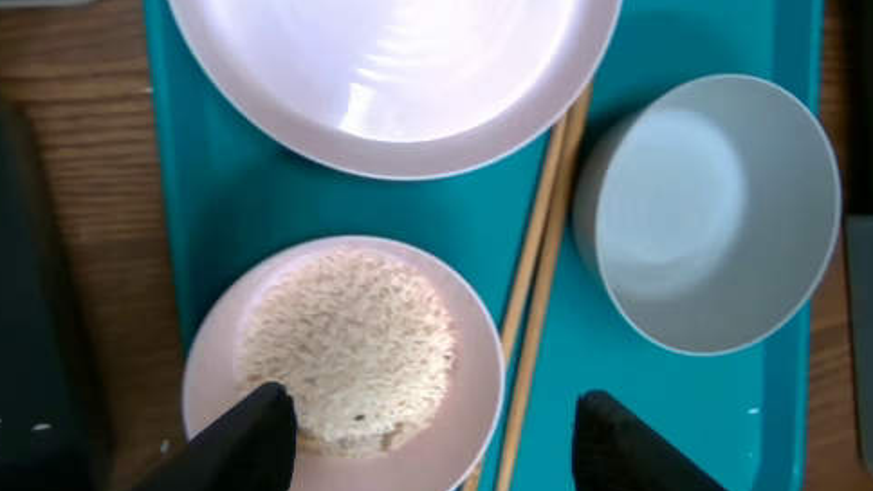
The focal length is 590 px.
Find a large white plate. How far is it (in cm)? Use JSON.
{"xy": [395, 6], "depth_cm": 24.6}
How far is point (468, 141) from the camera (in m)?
0.25
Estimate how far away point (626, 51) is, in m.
0.28
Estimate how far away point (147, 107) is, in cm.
23.6
